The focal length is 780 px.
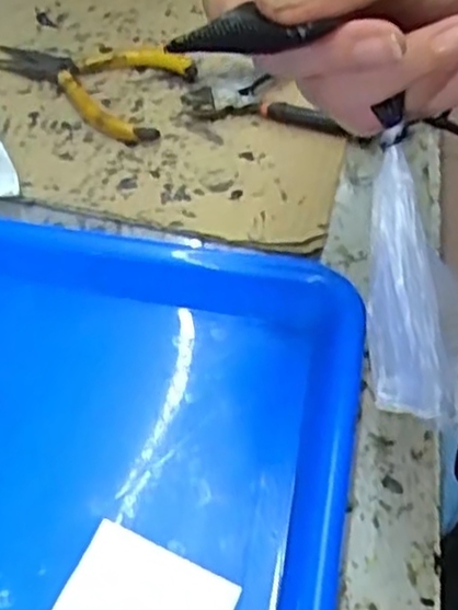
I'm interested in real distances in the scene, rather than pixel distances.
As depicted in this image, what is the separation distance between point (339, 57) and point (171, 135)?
20.5cm

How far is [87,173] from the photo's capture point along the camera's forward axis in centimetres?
42.3

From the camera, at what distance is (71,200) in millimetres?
415

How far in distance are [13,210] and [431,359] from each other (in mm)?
247

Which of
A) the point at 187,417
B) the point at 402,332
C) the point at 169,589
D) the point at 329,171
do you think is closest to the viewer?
the point at 402,332

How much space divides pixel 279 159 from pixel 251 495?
18.9 cm

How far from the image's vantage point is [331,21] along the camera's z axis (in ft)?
0.785

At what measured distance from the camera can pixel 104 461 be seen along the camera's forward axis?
345 mm

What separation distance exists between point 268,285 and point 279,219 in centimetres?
5.8

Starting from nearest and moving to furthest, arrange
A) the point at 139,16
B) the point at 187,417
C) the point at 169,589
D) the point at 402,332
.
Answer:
1. the point at 402,332
2. the point at 169,589
3. the point at 187,417
4. the point at 139,16

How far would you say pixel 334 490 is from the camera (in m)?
0.329

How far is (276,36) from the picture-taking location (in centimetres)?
23.7

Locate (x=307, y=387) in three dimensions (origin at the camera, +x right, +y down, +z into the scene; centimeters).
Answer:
(3.4, 3.6, 34.9)

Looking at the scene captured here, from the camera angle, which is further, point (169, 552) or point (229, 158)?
point (229, 158)

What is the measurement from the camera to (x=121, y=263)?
1.211 feet

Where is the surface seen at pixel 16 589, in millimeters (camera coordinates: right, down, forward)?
(-85, 114, 307)

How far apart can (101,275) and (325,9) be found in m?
0.176

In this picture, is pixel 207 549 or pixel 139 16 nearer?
pixel 207 549

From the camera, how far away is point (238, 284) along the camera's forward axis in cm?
36.9

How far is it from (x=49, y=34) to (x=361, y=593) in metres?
0.367

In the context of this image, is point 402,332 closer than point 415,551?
Yes

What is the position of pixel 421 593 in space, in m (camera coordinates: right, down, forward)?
(0.074, 0.112, 0.316)

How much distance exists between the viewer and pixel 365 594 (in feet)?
1.034
